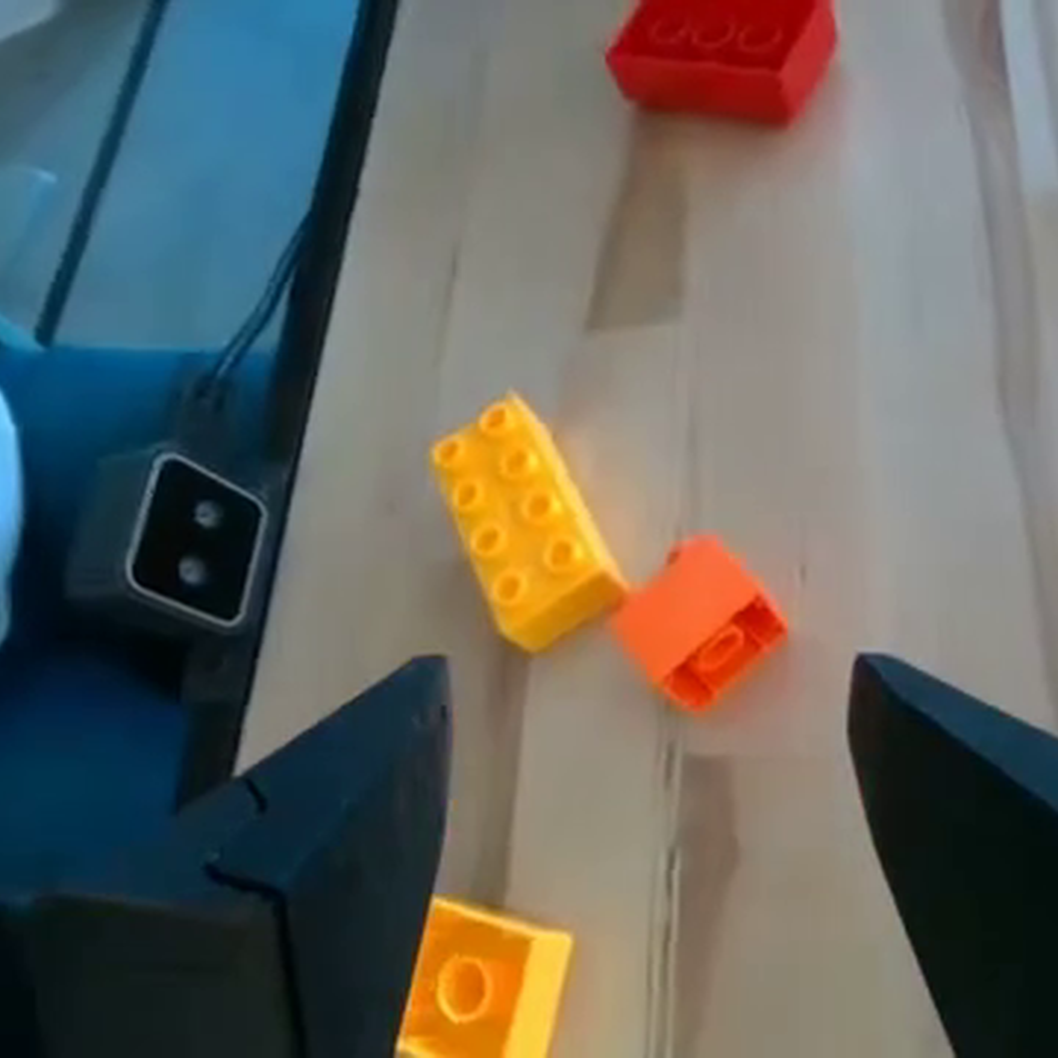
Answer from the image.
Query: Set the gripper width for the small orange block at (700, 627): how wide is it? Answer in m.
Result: 0.032 meters
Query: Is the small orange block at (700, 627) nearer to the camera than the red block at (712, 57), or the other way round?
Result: The small orange block
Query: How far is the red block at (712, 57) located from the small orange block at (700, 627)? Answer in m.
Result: 0.184 meters
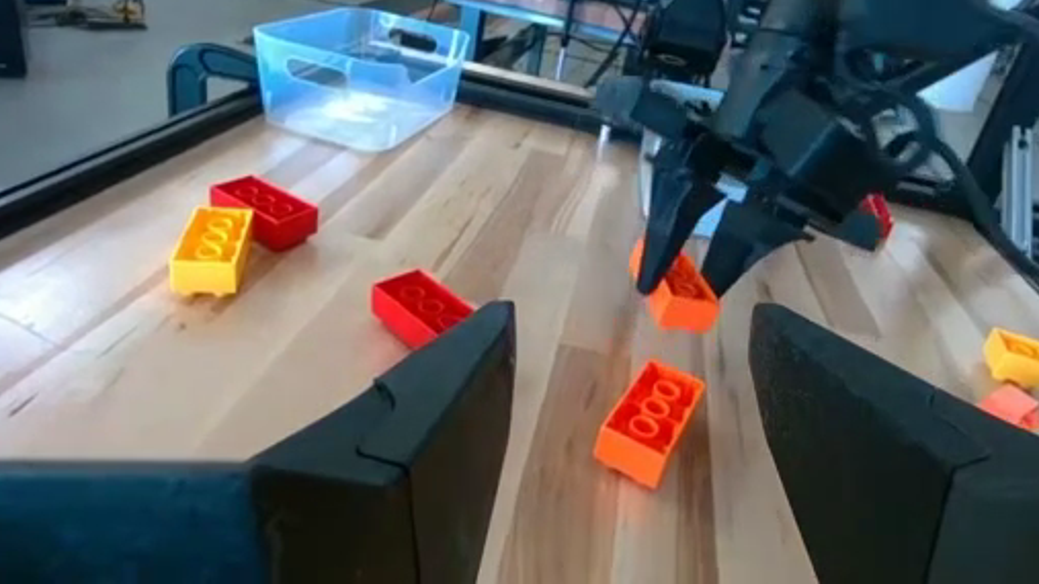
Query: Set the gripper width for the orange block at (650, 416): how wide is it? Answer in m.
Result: 0.032 meters
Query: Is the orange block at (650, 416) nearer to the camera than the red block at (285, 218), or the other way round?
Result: The orange block
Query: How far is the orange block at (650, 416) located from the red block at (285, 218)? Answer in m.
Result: 0.261 meters
